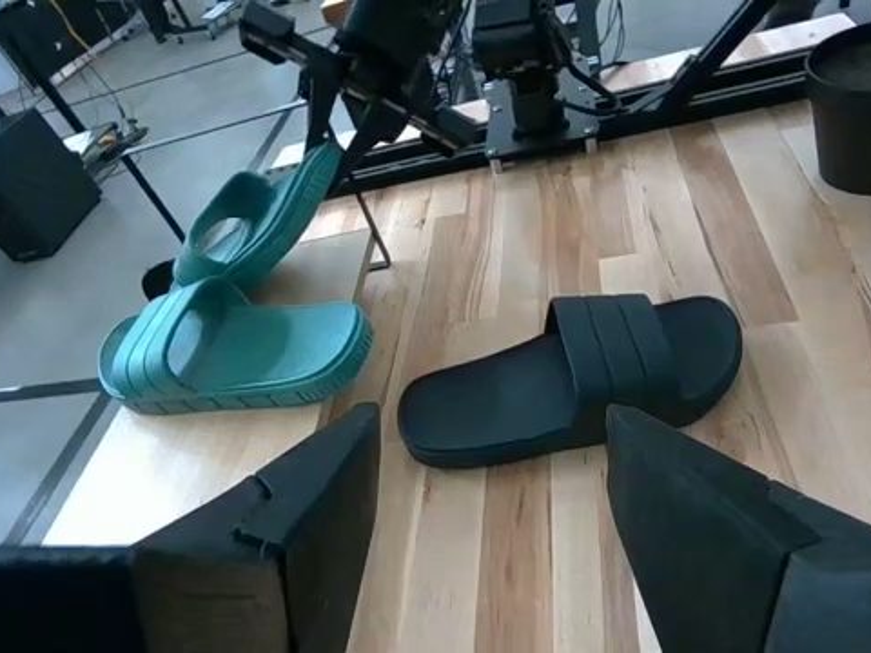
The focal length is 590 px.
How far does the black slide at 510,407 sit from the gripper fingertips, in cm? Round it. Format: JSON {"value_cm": 30}
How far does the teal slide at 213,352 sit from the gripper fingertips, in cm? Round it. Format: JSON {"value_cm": 42}
